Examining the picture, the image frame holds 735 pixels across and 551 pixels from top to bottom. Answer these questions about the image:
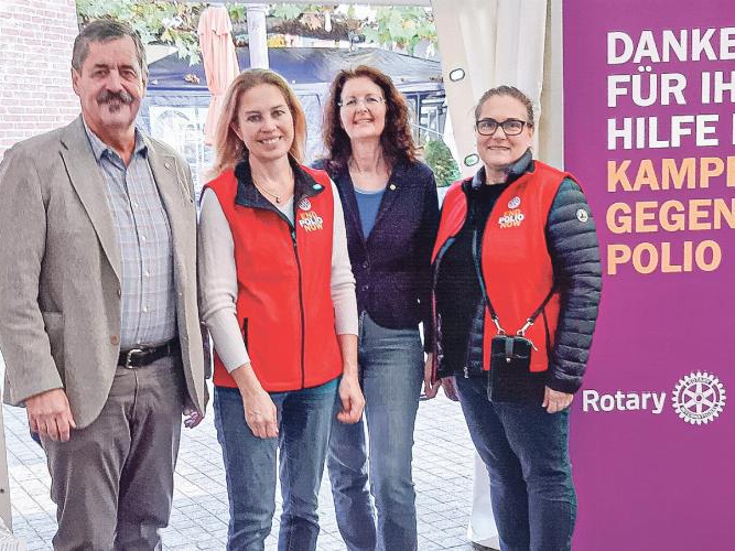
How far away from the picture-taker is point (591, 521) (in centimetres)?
254

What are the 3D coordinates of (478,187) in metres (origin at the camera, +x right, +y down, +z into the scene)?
(0.30, -0.24, 2.06)

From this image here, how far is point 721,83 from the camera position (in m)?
2.32

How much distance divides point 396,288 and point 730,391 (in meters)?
1.18

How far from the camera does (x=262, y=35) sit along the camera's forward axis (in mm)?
3781

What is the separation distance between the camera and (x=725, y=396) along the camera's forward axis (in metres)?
2.46

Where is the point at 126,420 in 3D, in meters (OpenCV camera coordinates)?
(-0.57, 0.34, 1.81)

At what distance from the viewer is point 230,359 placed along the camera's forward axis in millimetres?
1875

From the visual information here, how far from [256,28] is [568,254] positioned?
2394mm

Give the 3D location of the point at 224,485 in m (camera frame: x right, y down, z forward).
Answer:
(-0.67, 0.98, 3.58)

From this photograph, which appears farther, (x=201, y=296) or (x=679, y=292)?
(x=679, y=292)

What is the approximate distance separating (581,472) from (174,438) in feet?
4.41

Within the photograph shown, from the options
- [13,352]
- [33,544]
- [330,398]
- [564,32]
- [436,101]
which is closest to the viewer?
[13,352]

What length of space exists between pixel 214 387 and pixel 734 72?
177cm

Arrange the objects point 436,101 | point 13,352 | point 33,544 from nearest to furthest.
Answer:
point 13,352 → point 33,544 → point 436,101

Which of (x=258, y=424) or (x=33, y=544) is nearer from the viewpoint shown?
(x=258, y=424)

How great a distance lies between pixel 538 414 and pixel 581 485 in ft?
2.08

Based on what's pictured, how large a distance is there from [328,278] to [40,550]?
5.73 feet

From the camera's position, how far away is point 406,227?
2099mm

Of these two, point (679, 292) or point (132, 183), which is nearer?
point (132, 183)

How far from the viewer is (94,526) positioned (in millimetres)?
1796

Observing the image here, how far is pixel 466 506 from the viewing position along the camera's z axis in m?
3.25

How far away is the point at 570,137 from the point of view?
239cm
